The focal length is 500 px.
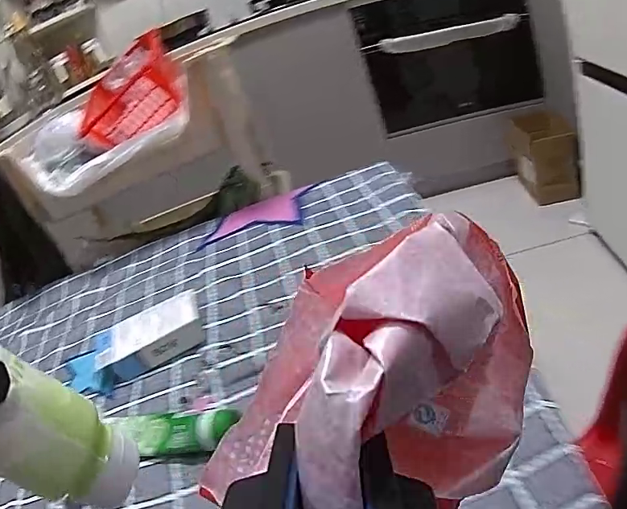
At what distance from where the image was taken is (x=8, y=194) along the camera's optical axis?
2.142 ft

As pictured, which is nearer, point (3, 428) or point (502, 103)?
point (3, 428)

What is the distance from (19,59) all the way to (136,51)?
3.809 ft

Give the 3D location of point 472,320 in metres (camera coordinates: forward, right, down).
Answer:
(0.093, 0.031, 0.012)

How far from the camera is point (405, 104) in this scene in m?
1.567

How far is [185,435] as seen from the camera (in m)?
0.334

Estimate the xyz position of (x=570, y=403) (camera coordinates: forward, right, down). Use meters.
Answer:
(0.867, 0.517, 0.288)

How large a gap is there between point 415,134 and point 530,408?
4.717ft

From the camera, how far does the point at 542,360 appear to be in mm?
982

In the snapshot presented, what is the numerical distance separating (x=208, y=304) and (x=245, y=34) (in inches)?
47.18

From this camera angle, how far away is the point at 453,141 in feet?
5.346

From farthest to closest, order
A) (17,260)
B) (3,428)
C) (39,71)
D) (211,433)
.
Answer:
(39,71) → (17,260) → (211,433) → (3,428)

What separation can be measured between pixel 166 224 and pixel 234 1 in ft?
3.937

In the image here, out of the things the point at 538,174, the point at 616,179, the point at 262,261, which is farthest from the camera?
the point at 538,174

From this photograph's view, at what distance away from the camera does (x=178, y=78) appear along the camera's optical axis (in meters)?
0.704

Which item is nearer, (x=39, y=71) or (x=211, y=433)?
(x=211, y=433)

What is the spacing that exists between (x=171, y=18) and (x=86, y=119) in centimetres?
138.8

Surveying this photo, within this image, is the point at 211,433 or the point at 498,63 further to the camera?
the point at 498,63

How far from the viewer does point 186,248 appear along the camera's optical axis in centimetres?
66.6

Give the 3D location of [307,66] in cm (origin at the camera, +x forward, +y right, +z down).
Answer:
(149.4, -2.0, -59.9)

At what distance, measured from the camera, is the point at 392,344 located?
9.1 centimetres

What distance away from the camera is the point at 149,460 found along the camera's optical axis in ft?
1.138

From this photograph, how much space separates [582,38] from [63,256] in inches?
46.07
